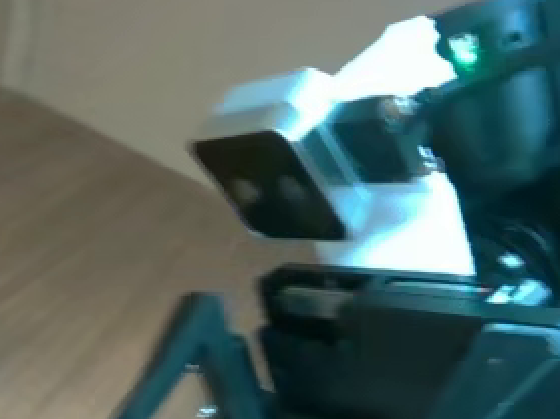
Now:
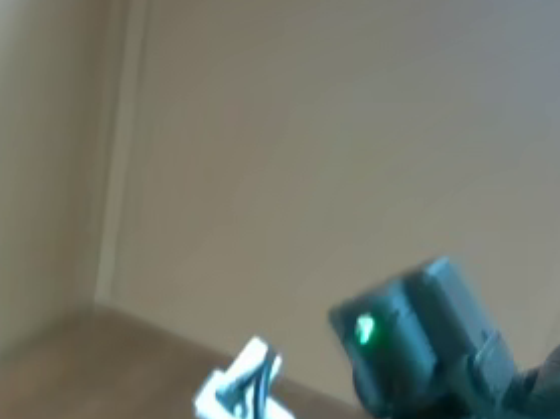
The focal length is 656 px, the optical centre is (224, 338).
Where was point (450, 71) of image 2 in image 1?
out of view
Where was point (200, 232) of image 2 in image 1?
[139, 1]
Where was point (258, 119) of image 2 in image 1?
out of view
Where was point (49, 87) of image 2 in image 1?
out of view
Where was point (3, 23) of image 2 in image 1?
out of view
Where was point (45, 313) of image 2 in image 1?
out of view
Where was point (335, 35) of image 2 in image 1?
out of view
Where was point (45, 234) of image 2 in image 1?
out of view
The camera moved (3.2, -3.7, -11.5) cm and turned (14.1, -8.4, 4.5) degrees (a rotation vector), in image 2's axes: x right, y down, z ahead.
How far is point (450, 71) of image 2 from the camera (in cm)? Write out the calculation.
Same point in image 1: out of view, so can't triangulate
Depth ~ 74.0 cm
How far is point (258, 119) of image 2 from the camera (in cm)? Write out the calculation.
Same point in image 1: out of view, so can't triangulate
Depth ~ 85.8 cm
